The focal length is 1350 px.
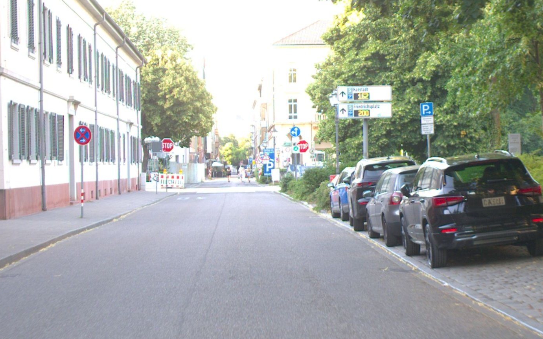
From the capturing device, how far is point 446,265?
20123mm

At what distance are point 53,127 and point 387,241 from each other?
19.2 meters

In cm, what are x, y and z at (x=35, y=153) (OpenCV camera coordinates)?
(-692, -47, 3964)

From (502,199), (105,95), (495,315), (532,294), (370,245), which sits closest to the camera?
(495,315)

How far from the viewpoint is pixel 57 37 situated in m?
45.7

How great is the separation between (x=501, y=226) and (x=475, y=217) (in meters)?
0.40

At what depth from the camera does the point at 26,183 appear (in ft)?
125

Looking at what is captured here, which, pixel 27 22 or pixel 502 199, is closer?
pixel 502 199

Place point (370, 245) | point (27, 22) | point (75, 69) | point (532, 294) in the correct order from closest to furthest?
point (532, 294)
point (370, 245)
point (27, 22)
point (75, 69)

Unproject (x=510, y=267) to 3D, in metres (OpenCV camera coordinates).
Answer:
(3.42, 1.39, 19.22)

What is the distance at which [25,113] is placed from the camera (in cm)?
3786

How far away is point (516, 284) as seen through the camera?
16805 mm

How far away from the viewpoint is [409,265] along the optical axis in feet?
68.2

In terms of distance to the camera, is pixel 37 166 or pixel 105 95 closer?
pixel 37 166

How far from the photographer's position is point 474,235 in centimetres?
1943

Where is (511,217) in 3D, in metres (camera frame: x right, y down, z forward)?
(3.50, 0.70, 19.58)

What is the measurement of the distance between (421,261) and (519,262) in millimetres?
2203

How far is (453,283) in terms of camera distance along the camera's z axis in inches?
703

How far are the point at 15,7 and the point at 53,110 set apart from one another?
6.84 m

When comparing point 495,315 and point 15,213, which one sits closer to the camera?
point 495,315

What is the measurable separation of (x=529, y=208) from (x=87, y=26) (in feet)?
118

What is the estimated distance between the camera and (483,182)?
772 inches

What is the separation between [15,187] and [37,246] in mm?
12261
